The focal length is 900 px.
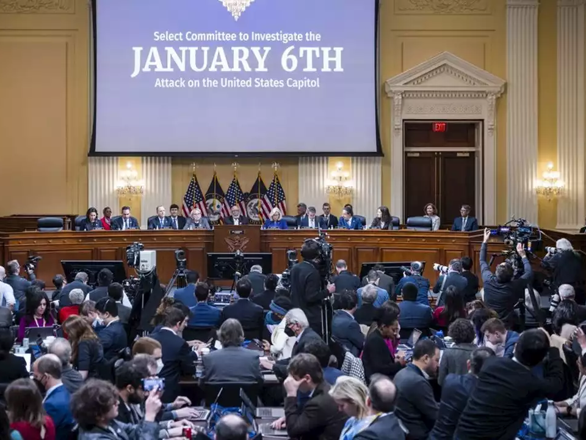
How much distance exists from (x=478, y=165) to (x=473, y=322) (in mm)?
11786

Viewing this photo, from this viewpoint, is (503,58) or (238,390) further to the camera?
(503,58)

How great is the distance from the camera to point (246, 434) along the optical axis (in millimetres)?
4073

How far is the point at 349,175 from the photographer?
18.2m

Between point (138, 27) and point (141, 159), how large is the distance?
261cm

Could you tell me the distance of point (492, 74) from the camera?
18.2 metres

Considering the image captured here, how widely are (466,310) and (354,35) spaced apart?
408 inches

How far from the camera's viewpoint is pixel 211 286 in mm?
12830

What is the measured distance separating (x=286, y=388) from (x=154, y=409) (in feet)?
2.77

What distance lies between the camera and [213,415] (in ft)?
18.8

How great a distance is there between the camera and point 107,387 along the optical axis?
4415 mm

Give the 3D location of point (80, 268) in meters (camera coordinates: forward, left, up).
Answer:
(12.26, 2.92, -0.67)

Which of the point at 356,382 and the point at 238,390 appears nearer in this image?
the point at 356,382

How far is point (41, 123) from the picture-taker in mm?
17887

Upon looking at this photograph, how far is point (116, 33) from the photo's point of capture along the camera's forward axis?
17.7 metres

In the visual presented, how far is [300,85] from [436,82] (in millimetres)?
2736

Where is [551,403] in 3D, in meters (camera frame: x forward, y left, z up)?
(5.74, -1.63, -1.16)

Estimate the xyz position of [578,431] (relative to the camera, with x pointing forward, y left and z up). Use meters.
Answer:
(4.34, -1.36, -1.01)

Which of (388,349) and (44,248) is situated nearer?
(388,349)

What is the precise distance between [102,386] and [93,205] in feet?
45.4

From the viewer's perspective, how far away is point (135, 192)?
58.7 ft

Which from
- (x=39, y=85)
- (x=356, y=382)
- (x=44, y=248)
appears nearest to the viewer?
(x=356, y=382)

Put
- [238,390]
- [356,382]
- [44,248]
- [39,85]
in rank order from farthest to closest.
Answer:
[39,85], [44,248], [238,390], [356,382]
